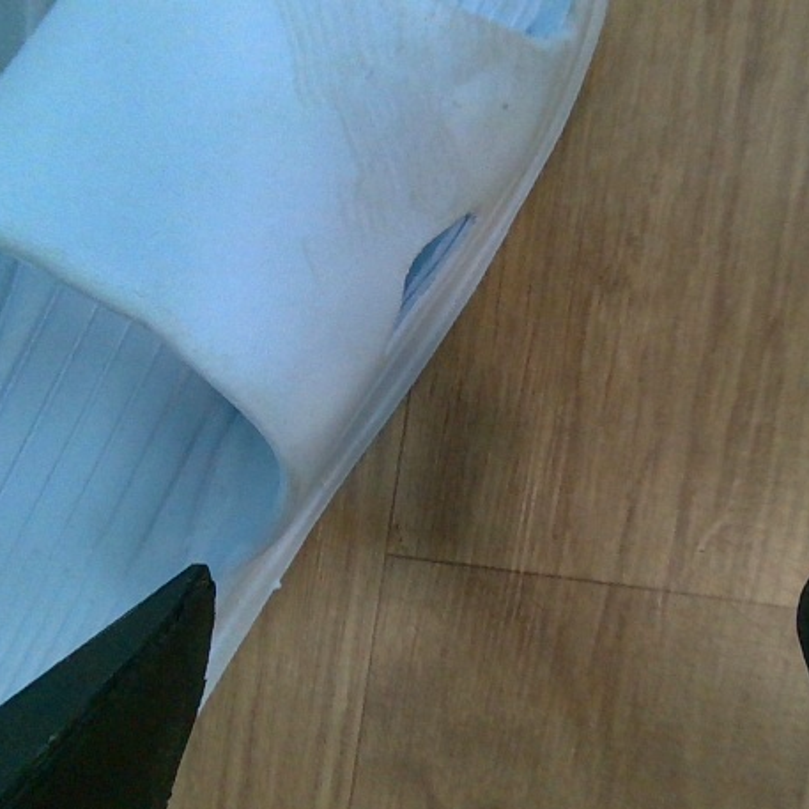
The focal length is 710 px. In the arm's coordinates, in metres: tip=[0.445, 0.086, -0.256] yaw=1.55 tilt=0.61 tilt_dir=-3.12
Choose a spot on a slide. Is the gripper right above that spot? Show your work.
Slide: at (202, 229)
Where the gripper would land: (485, 545)
Gap right in the image ≈ -0.045 m
Gap up in the image ≈ 0.052 m
Image right, in the arm's axes = (cos(yaw), sin(yaw)) = (cos(1.55), sin(1.55)) = (0.021, 1.000)
Image up, in the arm's axes = (-sin(yaw), cos(yaw)) = (-1.000, 0.021)
Move = gap right × image right + gap up × image up = -0.045 × (0.021, 1.000) + 0.052 × (-1.000, 0.021) = (-0.053, -0.044) m
Target = tip + move = (0.445, 0.086) + (-0.053, -0.044) = (0.392, 0.042) m
Distance to move = √((-0.053)² + (-0.044)²) = 0.069 m
Lined up (within 0.02 m)? 0.069 ≥ 0.02, so no
